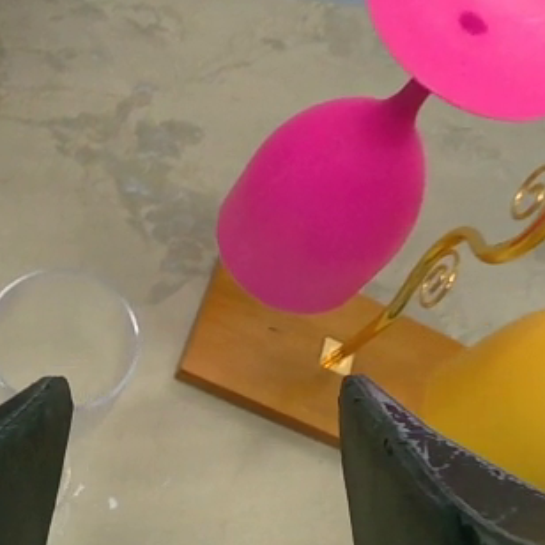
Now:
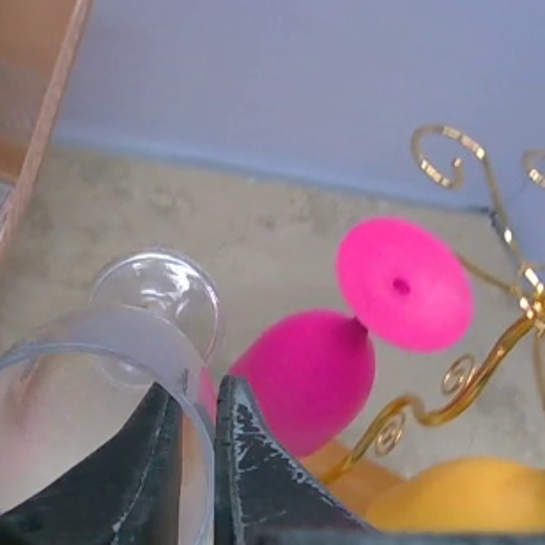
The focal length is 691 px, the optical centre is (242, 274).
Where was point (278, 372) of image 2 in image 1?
[283, 191]
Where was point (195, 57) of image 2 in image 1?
out of view
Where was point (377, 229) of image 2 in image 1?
out of view
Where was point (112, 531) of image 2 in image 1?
on the gripper
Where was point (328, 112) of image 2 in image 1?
out of view
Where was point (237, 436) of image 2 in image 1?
on the gripper
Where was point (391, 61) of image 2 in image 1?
out of view
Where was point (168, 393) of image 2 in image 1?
on the gripper
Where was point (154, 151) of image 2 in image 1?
out of view
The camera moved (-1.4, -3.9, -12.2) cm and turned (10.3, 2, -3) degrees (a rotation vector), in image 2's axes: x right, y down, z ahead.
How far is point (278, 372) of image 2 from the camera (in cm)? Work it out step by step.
Match in image 1: (283, 191)
Lens distortion: small
Without the rotation = (283, 191) rotated by (-10.3, -2, 3) degrees = (260, 317)
Disparity in y = 317 - 372 = -55 px
Pixels from centre = 317 - 274 = 43 px
Depth = (focal length * move down - pixels from centre * move ahead) / disparity = (691 * (-3.9) - 43 * (-12.2)) / (-55) = (-2694.9 - (-524.6)) / (-55) = -2170.3 / (-55) = 39.5 cm
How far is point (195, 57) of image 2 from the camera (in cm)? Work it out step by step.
Match in image 1: out of view, so can't triangulate
Depth ~ 73.5 cm
